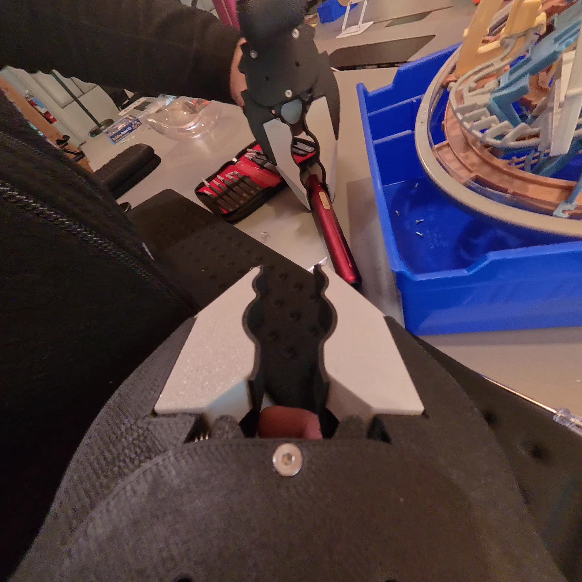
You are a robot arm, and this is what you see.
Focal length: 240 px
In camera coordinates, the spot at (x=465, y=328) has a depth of 164 millimeters.
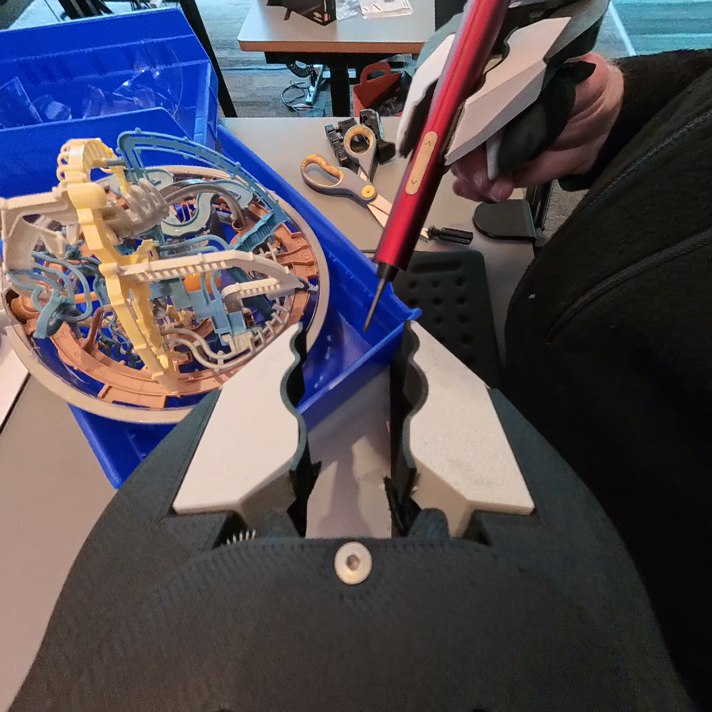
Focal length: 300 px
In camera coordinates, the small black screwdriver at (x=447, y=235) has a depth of 343 millimeters.
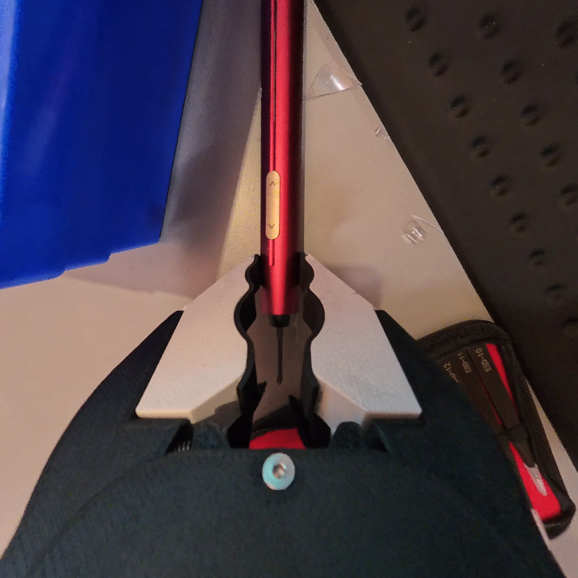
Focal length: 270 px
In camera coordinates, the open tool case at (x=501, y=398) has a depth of 166 millimeters.
